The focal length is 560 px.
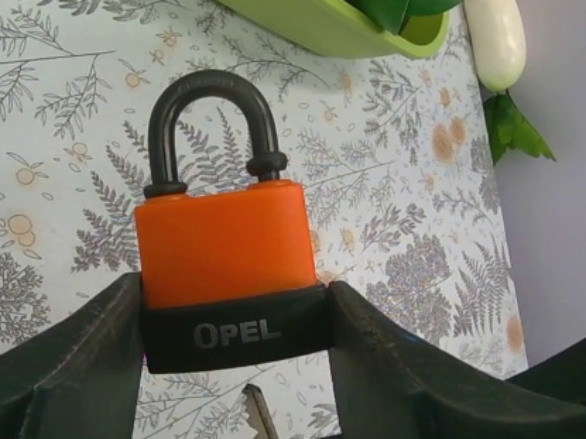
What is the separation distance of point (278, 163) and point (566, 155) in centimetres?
60.0

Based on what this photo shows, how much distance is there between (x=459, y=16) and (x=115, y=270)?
519 mm

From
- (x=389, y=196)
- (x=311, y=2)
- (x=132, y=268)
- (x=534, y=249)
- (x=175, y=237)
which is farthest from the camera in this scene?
(x=534, y=249)

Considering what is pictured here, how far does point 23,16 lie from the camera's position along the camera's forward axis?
0.270 meters

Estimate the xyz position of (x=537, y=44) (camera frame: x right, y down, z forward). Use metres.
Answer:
(0.274, -0.197, 0.650)

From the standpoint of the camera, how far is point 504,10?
2.060 ft

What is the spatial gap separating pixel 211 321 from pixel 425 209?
436 mm

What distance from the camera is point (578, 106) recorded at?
633 mm

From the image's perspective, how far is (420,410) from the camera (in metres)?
0.074

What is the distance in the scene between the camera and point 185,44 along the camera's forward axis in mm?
346

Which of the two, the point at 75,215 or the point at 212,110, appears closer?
the point at 75,215

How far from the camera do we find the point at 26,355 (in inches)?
3.48

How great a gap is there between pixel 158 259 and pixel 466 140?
54.2 cm

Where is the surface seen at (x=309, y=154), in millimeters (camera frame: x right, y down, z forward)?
(12, -49, 422)

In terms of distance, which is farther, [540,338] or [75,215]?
[540,338]

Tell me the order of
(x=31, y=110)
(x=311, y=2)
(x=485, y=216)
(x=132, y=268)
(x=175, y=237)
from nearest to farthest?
(x=175, y=237)
(x=31, y=110)
(x=132, y=268)
(x=311, y=2)
(x=485, y=216)

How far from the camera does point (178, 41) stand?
34.2 cm

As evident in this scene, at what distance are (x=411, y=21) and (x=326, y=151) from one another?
4.61 inches

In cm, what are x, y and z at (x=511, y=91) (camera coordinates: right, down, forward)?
(25.5, -15.0, 67.3)

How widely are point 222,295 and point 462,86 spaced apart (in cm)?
56.1

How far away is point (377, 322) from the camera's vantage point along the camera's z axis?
111mm

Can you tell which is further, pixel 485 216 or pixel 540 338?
pixel 540 338

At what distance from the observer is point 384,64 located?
515mm
